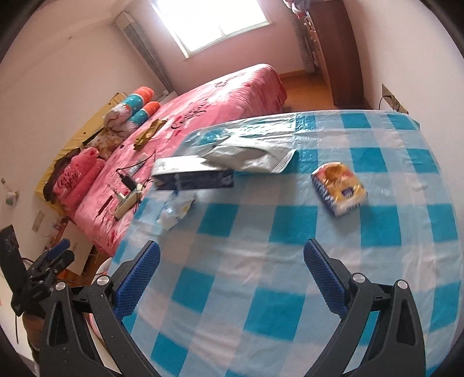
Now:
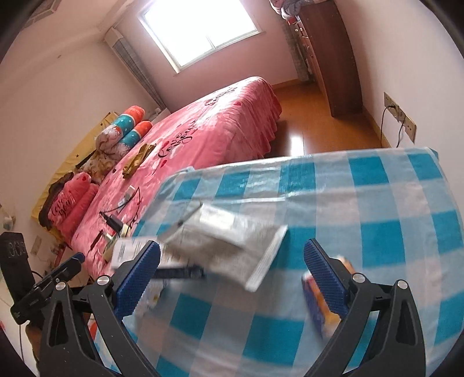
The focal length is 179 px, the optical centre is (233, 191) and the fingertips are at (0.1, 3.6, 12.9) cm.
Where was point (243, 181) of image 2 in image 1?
[260, 127]
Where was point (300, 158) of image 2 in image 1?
[304, 113]
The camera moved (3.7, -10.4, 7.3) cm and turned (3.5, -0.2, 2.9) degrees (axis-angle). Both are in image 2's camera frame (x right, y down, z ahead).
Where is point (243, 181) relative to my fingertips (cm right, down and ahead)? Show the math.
Same point in image 1: (260, 127)
Lens distortion: too large to triangulate
Depth by eye ≈ 30.7 cm
Right of the camera = (x - centre x) × depth / focal length = (243 - 233) × 30.7 / 179 = 1.7 cm
Down from the camera = (y - centre y) × depth / focal length = (181 - 191) × 30.7 / 179 = -1.7 cm
Offset = (right, down, depth) - fingertips = (1.7, -1.7, 30.7) - (0.1, 3.6, 12.9) = (1.6, -5.3, 17.8) cm
Between the fingers? no
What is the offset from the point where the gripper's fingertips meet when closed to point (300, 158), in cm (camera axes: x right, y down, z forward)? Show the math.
Same point in image 1: (304, 113)
Lens distortion: too large to triangulate
Depth by eye ≈ 27.9 cm
Right of the camera ≈ 11.2 cm
Down from the camera ≈ -5.5 cm
Offset = (right, down, depth) - fingertips = (11.2, -5.5, 27.9) - (0.1, 3.6, 12.9) = (11.1, -9.1, 15.0) cm
Between the fingers? no
